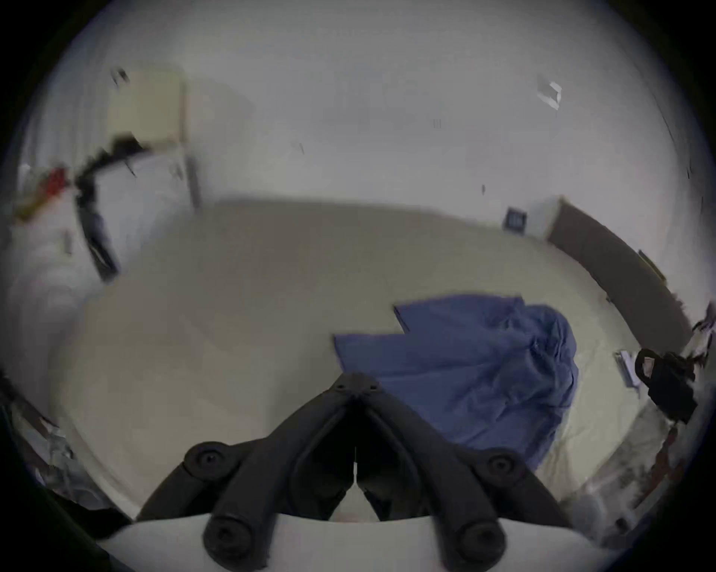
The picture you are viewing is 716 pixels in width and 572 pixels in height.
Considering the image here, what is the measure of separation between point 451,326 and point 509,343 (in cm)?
11.6

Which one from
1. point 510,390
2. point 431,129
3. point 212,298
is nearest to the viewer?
point 510,390

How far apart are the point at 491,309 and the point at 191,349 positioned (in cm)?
56.0

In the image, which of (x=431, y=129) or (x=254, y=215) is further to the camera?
(x=431, y=129)

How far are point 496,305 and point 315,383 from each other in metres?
0.402

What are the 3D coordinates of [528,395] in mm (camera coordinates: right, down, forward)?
(264, 170, 231)

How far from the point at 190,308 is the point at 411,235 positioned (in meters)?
0.609

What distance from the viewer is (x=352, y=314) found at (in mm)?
352

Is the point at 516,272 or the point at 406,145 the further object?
the point at 406,145

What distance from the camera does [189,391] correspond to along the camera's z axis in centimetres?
20.2

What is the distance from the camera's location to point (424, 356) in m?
0.298

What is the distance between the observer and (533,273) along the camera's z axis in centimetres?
55.5

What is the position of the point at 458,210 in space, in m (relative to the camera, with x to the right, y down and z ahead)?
(0.540, -0.418, 1.023)

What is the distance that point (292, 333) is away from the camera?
0.307 m

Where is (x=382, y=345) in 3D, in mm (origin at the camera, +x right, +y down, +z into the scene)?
(36, 89, 309)

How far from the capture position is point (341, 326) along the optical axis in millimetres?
330

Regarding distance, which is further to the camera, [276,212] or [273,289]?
[276,212]

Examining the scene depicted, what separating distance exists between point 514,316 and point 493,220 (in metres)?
0.871

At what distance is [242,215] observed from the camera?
0.651 m

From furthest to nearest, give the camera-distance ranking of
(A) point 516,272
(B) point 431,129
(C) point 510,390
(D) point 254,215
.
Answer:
1. (B) point 431,129
2. (D) point 254,215
3. (A) point 516,272
4. (C) point 510,390

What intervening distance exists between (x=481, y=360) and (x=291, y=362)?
0.286 metres

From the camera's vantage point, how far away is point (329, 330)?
32.0cm

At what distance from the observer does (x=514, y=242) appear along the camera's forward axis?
75.7 centimetres
